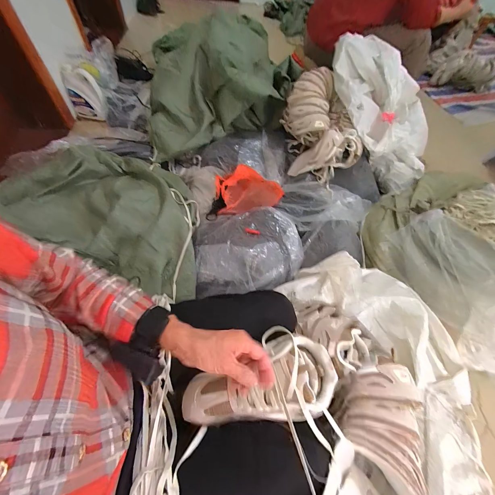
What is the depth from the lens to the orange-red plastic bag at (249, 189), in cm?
94.6
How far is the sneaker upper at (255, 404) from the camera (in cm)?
38.0
